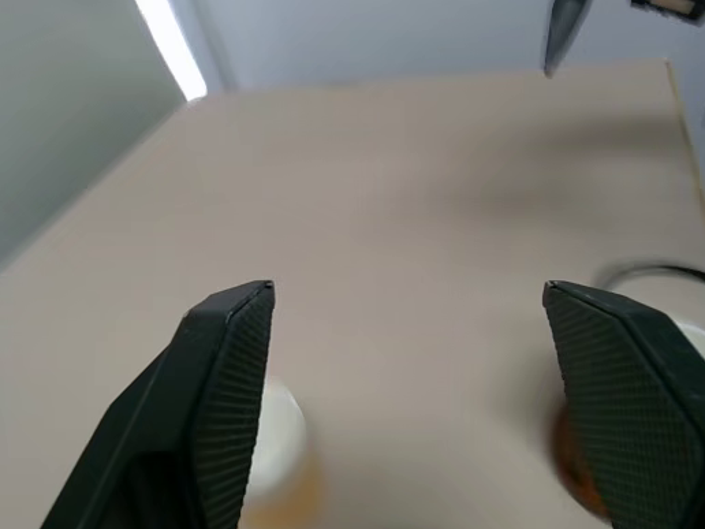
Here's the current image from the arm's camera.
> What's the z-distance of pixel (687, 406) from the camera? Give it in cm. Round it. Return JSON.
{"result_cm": 6}
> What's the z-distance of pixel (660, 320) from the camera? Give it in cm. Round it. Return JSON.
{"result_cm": 8}
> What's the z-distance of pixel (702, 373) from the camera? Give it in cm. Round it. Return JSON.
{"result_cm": 7}
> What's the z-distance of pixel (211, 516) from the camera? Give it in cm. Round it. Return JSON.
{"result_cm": 7}
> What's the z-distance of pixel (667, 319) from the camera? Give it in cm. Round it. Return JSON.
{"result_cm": 8}
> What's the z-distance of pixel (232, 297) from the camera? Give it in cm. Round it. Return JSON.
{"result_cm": 9}
